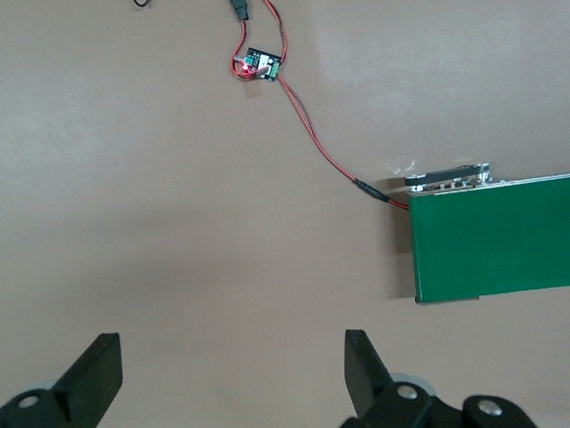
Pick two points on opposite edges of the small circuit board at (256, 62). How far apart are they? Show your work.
Physical size ≈ 5.1 cm
Edges: (243, 58), (278, 70)
Apparent size = sqrt((278 - 243)^2 + (70 - 58)^2) = 37 px
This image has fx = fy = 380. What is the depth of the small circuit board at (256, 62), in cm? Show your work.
Distance from the camera = focal length * physical size / apparent size = 380 * 5.1 / 37 = 52.4 cm
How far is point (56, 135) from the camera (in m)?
0.575
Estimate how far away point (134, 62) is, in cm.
55.2
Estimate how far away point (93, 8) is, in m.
0.542
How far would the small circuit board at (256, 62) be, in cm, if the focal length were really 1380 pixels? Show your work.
Distance from the camera = focal length * physical size / apparent size = 1380 * 5.1 / 37 = 190.2 cm
